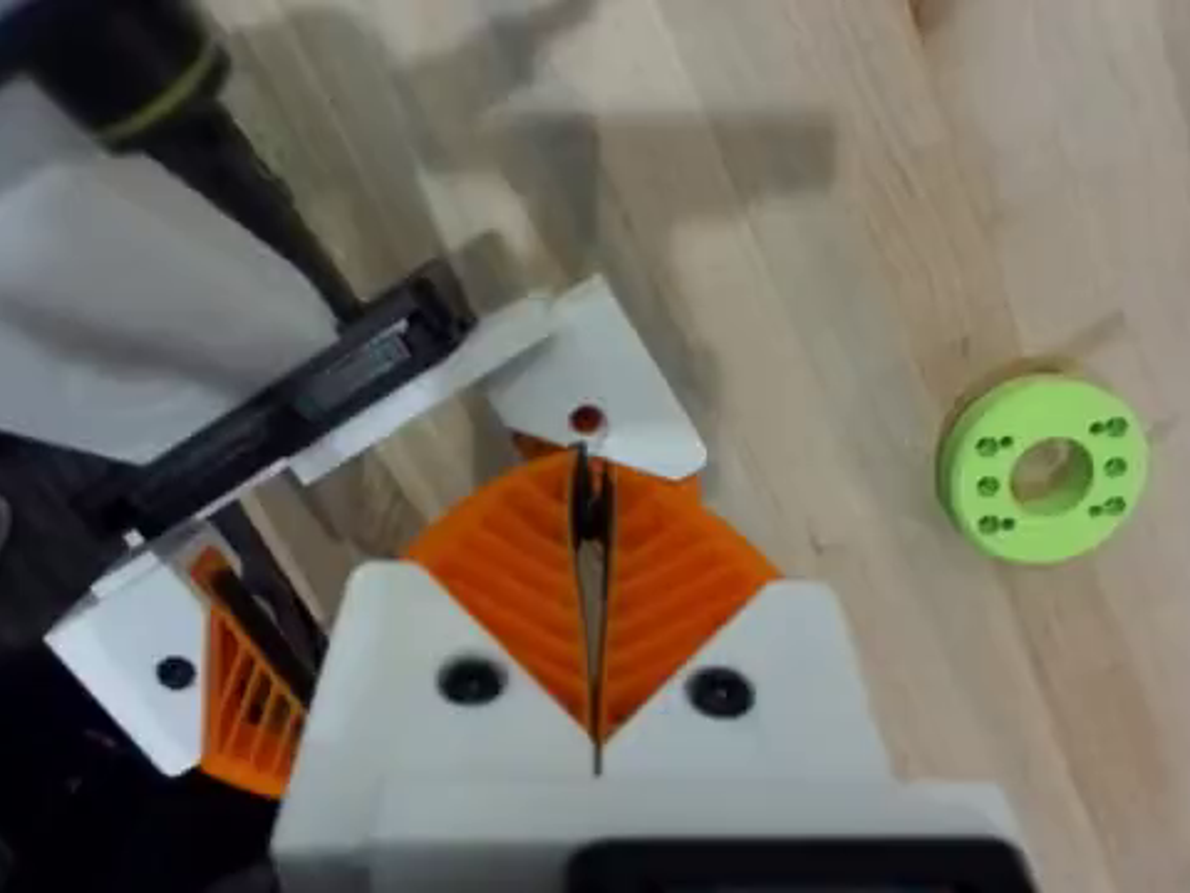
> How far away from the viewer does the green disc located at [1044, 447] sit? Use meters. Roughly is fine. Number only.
0.43
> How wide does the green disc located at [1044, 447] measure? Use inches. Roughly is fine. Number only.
4
